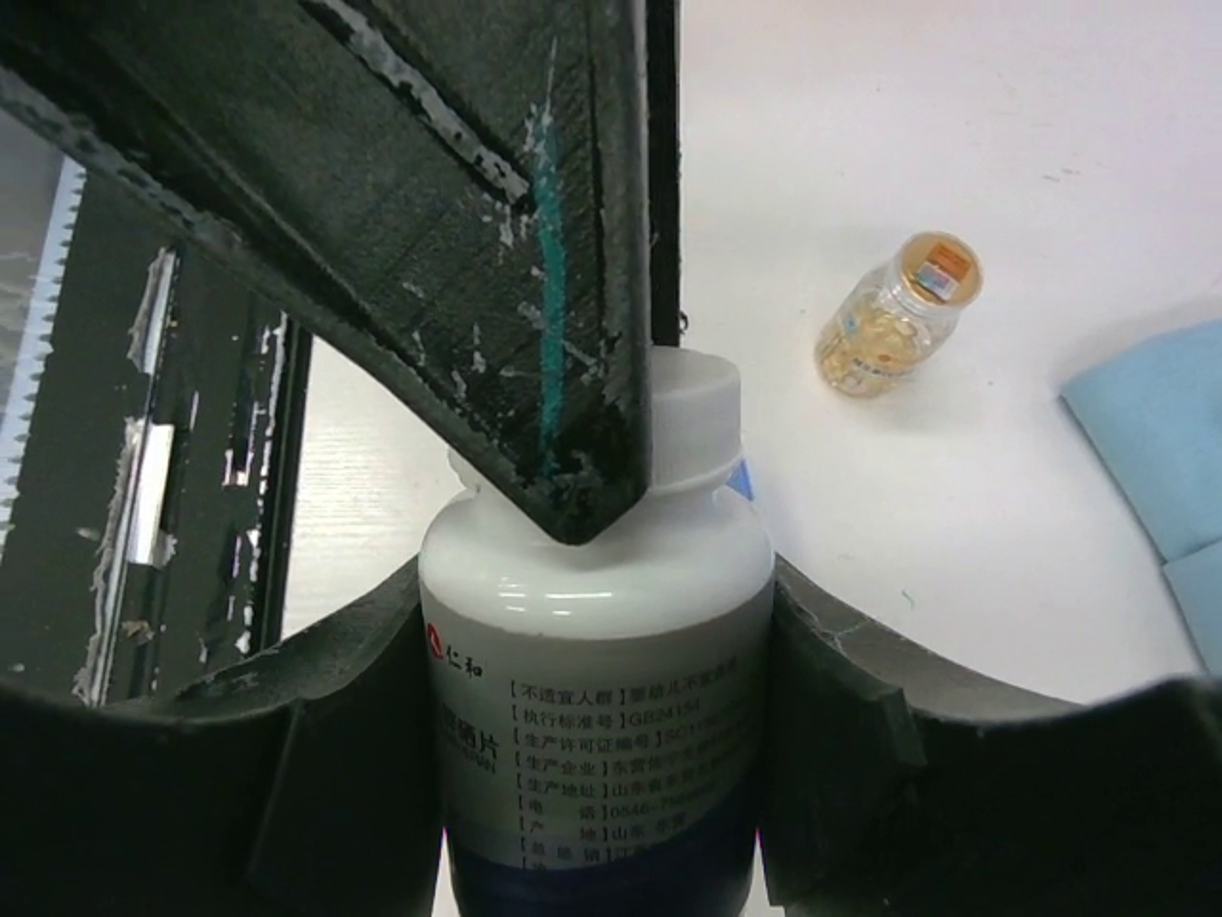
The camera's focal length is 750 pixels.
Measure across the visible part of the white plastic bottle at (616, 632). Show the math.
True size ≈ 4.4 cm
Endpoints: (426, 632), (766, 632)
Size in pixels = 766 − 426 = 340 px
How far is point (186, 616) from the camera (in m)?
0.338
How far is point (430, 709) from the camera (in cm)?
10.5
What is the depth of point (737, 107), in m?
0.463
